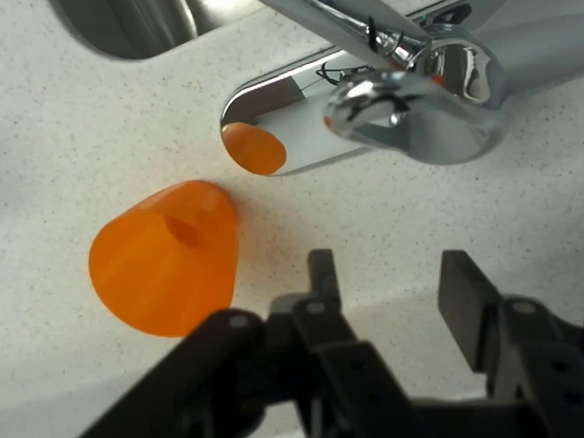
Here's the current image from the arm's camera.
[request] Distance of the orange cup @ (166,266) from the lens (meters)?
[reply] The depth is 0.321 m.
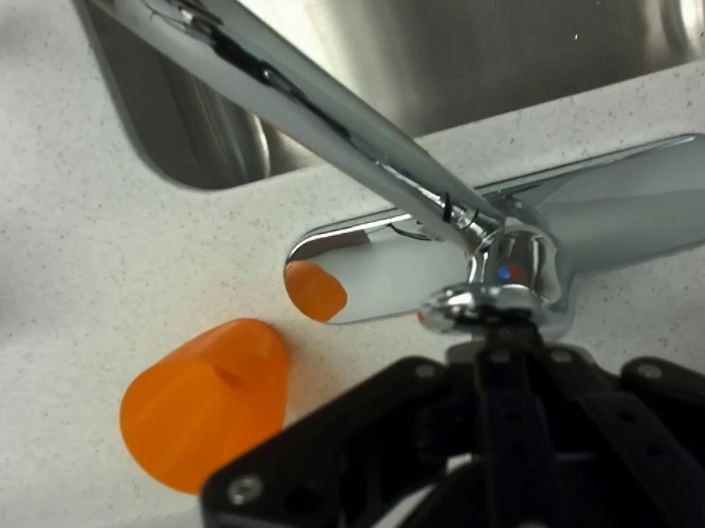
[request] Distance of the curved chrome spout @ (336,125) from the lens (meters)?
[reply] The depth is 0.188 m.
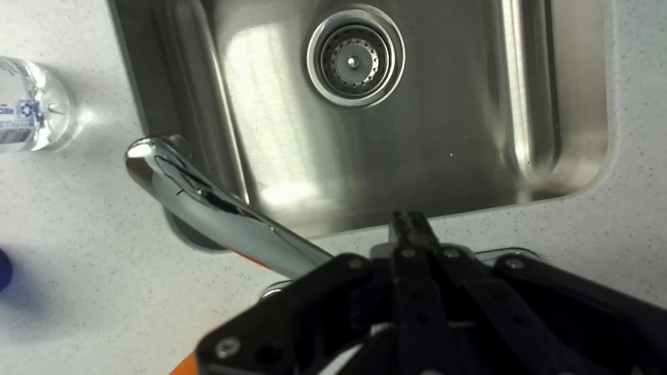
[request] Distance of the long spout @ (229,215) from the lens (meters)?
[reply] The depth is 0.190 m.
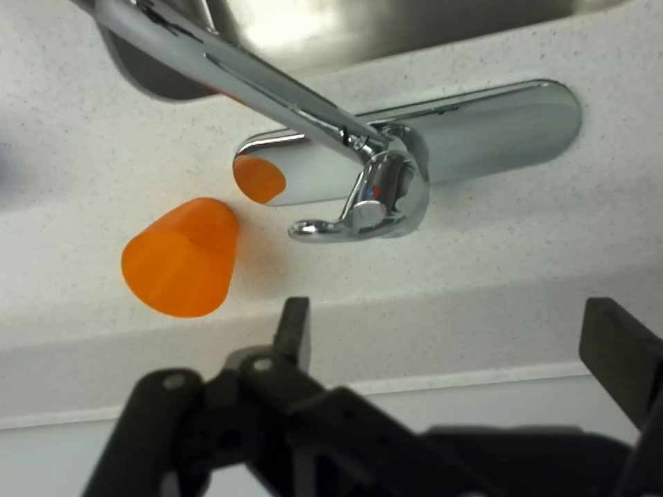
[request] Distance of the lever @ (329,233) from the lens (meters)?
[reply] The depth is 0.217 m.
